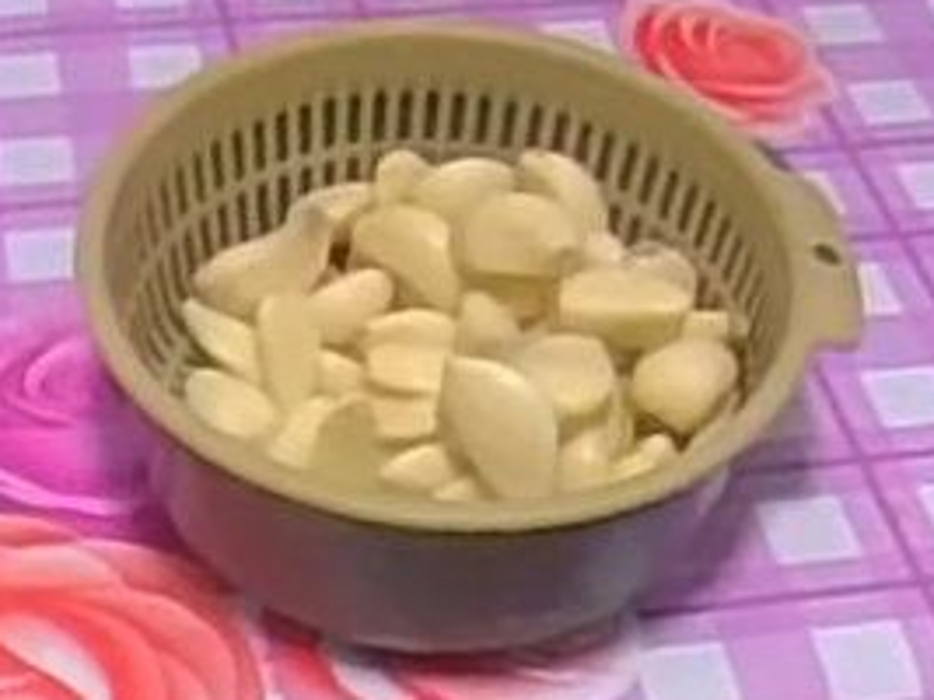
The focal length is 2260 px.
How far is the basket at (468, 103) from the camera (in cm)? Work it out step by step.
Edges: (87, 325), (864, 325)
Real span ≈ 17.5 cm
Span in pixels = 864 - 87 = 777 px
Depth = focal length * real span / span in pixels = 2260 * 17.5 / 777 = 50.9 cm
